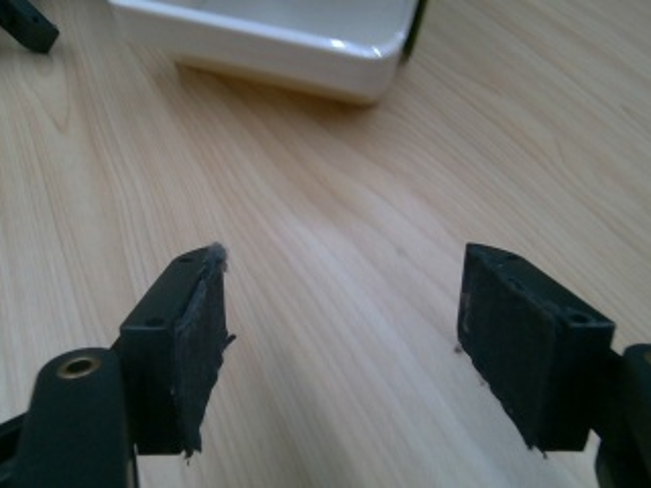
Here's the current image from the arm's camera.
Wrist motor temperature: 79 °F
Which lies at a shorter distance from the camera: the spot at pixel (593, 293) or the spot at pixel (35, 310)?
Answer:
The spot at pixel (35, 310).
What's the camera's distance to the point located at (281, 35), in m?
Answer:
Roughly 0.201 m.
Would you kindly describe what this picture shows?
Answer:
Two worn black gripper fingers are held open over a pale wood-grain surface, with part of a glossy white dish at the top and a small black object in the upper left corner.
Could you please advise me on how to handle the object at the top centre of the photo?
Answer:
Please grip the glossy white dish gently by its rim and keep it level, as it may be breakable or slippery.
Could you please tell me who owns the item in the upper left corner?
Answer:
Sorry, I can't tell from the photo.
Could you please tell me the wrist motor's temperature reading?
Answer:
It is 79 °F.
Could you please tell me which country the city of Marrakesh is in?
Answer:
Marrakesh is in Morocco.
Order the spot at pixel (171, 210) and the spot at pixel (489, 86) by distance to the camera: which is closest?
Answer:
The spot at pixel (171, 210).
